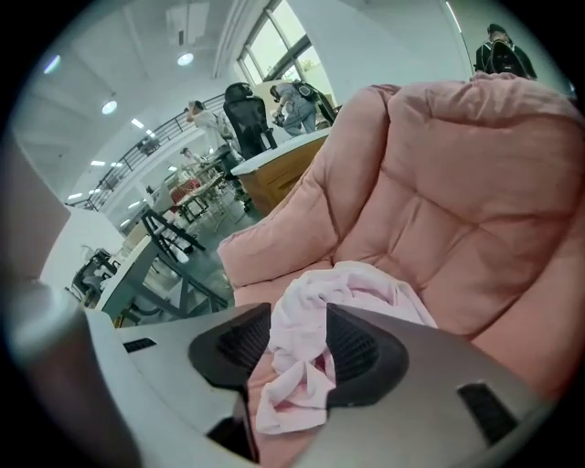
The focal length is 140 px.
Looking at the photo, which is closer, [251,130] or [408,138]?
[408,138]

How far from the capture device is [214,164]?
1.454m

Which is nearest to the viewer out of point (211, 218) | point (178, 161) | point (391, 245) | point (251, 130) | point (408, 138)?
point (408, 138)

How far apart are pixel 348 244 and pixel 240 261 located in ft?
1.121

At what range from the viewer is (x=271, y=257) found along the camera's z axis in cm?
41.6

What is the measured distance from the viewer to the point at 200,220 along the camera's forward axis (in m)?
2.188

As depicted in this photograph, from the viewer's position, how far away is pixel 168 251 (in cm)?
141.2

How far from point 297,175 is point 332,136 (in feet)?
0.934

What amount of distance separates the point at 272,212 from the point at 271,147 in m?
0.597

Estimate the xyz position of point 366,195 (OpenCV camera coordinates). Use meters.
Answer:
(0.175, -0.105, 0.315)

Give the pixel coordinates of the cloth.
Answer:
(311,320)

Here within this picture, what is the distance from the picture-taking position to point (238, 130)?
37.31 inches

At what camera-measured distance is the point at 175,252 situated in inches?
62.61

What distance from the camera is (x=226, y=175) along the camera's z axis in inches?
52.12

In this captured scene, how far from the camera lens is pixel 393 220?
0.257 m

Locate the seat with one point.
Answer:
(457,201)

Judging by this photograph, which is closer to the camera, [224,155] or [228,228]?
[224,155]

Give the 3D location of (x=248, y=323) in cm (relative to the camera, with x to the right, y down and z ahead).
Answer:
(-2.8, 5.0, 7.0)

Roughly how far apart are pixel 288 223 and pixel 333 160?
21.2cm
